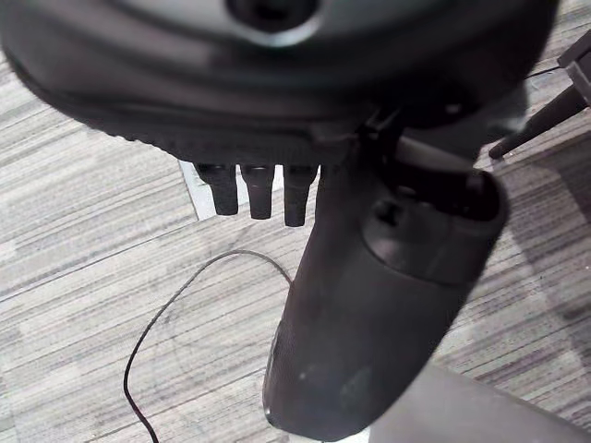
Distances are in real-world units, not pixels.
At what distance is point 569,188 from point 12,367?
4.325ft

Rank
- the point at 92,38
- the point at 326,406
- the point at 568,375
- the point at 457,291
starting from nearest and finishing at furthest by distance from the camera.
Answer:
the point at 92,38 < the point at 457,291 < the point at 326,406 < the point at 568,375

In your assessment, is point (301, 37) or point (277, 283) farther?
point (277, 283)

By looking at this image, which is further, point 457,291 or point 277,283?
point 277,283

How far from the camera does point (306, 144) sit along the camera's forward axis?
64mm

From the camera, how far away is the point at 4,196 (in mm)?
660

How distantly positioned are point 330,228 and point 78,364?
76.8 cm

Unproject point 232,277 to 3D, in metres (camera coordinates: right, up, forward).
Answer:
(-0.140, -0.099, 0.611)

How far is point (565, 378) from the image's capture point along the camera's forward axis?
565 millimetres

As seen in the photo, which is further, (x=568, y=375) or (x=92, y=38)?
(x=568, y=375)

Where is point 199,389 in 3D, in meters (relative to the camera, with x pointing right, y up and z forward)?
(-0.204, -0.332, 0.586)

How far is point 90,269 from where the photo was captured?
0.627m

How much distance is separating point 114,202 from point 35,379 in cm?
42.6

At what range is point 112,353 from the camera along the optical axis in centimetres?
60.2

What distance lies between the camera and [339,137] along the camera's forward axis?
6.2cm

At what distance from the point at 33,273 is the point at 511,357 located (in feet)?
3.504

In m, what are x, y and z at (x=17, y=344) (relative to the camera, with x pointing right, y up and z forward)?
(-0.629, -0.252, 0.615)

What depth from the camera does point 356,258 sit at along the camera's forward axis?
0.225 ft

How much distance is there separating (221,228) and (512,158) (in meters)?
0.684

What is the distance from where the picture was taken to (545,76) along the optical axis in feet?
2.135

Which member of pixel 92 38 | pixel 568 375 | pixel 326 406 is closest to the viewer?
pixel 92 38

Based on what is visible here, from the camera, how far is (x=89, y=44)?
42 millimetres

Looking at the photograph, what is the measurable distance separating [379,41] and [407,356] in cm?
7.2
